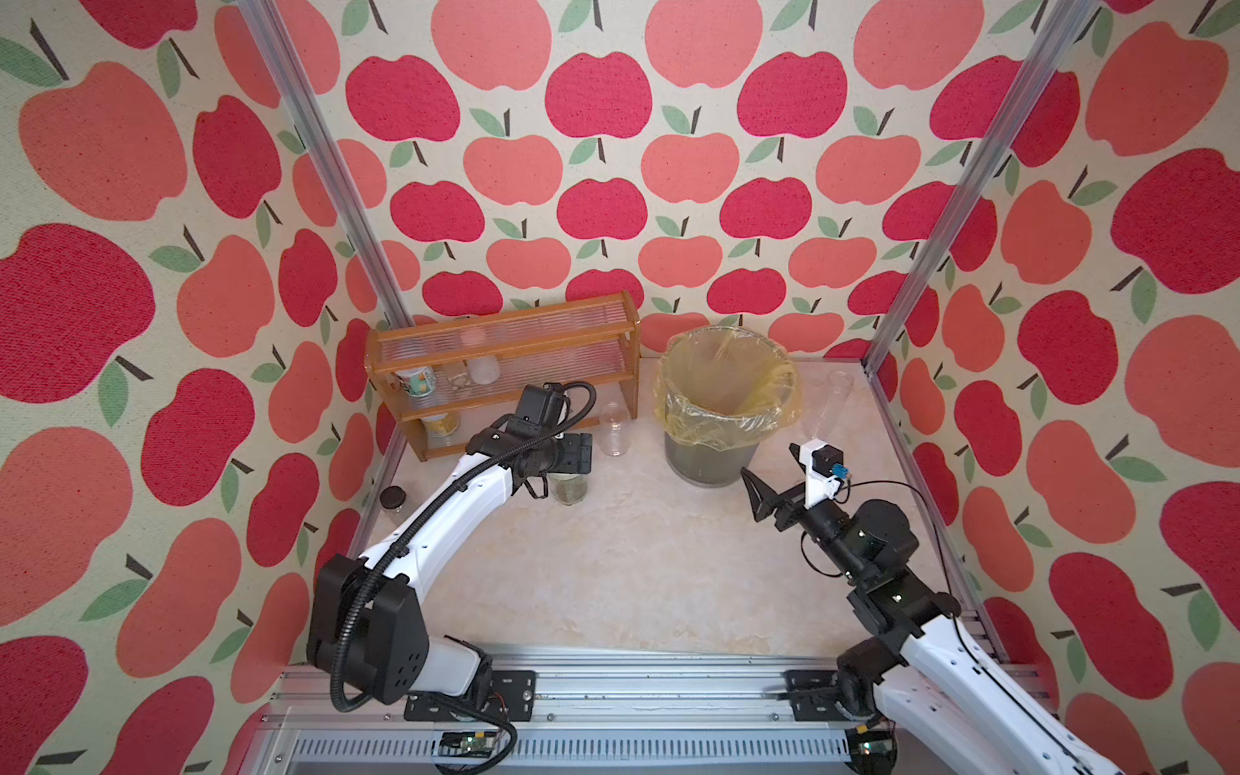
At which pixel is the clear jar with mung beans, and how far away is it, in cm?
(614, 416), 99.3 cm
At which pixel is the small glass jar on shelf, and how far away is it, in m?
(462, 385), 0.964 m
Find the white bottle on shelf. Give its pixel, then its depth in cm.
(484, 369), 97.1 cm
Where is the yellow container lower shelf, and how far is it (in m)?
(444, 423), 1.034 m
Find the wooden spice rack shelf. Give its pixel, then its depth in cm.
(425, 376), 93.0 cm
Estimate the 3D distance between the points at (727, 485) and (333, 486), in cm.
77.1
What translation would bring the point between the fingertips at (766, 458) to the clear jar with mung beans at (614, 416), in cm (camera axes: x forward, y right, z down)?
25.8, -23.9, -5.8
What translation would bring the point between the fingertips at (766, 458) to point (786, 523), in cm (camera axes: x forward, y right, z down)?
-6.5, 0.8, 8.5
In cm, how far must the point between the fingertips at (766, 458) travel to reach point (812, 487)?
11.1
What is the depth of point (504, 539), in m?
0.933
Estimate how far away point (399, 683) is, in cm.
43.7
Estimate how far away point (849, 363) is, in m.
1.238
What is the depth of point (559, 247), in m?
1.033
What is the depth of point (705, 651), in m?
0.803
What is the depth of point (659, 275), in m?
1.086
